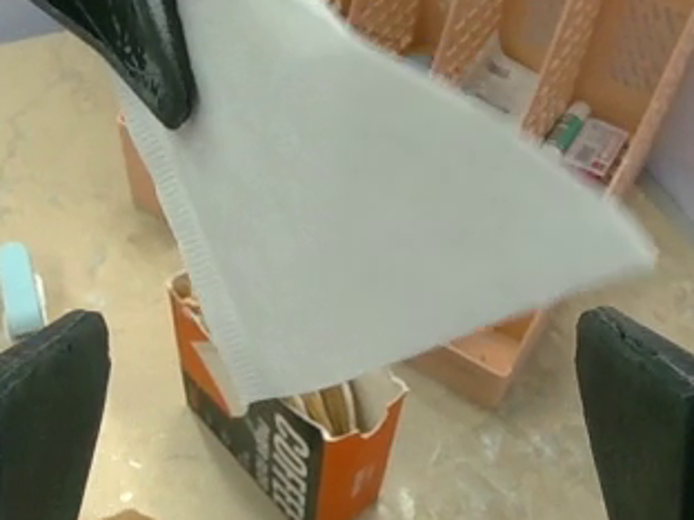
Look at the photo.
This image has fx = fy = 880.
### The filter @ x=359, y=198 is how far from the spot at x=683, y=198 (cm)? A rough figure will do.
64

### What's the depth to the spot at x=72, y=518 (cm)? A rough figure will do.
13

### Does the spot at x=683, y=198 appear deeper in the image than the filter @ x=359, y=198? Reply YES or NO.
YES

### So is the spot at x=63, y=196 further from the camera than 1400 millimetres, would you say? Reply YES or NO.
NO

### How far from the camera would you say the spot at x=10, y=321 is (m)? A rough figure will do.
0.58

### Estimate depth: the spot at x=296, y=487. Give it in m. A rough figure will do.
0.49

